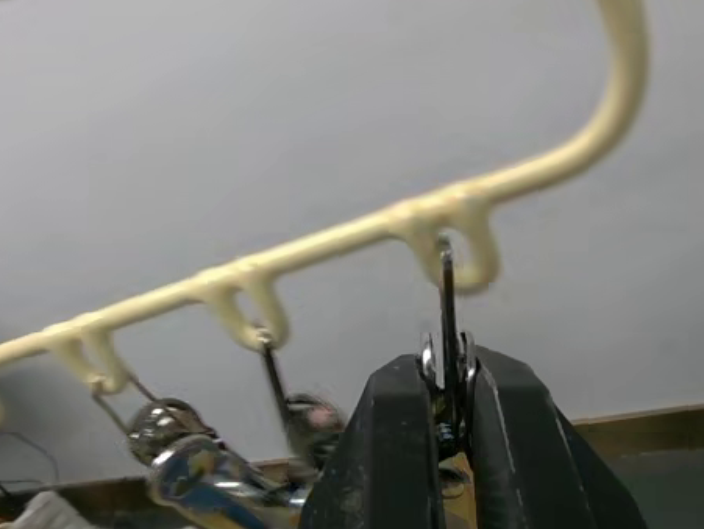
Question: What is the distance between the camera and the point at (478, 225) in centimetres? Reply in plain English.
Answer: Approximately 11.1 centimeters.

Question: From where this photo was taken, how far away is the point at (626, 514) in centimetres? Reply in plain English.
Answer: Roughly 6.3 centimeters from the viewpoint.

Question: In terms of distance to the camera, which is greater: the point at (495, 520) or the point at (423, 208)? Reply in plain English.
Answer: the point at (423, 208)

